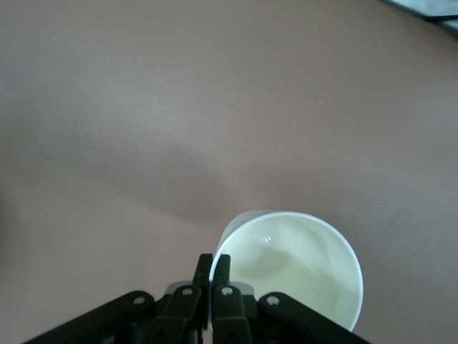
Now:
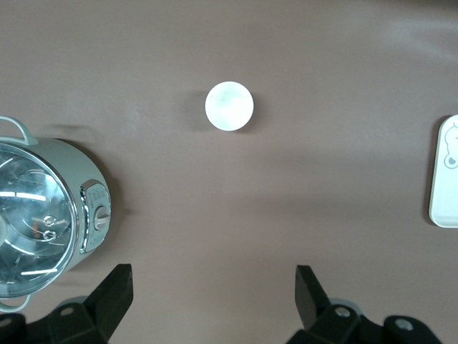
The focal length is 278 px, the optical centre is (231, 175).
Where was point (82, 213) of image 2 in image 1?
out of view
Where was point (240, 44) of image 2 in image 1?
[248, 78]
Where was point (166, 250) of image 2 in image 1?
out of view
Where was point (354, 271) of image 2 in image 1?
out of view
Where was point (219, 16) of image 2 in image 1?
[229, 22]
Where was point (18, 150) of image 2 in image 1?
out of view
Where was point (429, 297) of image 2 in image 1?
out of view
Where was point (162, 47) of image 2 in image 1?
[122, 40]
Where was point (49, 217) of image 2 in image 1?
out of view
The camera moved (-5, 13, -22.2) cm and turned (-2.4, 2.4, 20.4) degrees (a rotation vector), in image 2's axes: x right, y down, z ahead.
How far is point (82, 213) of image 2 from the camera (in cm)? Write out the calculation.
In image 1: out of view, so can't triangulate
Estimated depth ≈ 42.9 cm
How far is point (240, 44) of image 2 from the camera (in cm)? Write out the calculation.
In image 1: (248, 78)
Lens distortion: small
Without the rotation = (248, 78) rotated by (2.4, -2.4, -20.4) degrees = (199, 67)
Parallax in x = 199 − 240 = -41 px
Pixels from centre = 199 − 231 = -32 px
Depth = (focal length × move right − pixels from centre × move ahead) ÷ parallax = (278 × (-5) − (-32) × (-22.2)) ÷ (-41) = (-1390 − 710.4) ÷ (-41) = -2100.4 ÷ (-41) = 51.2 cm
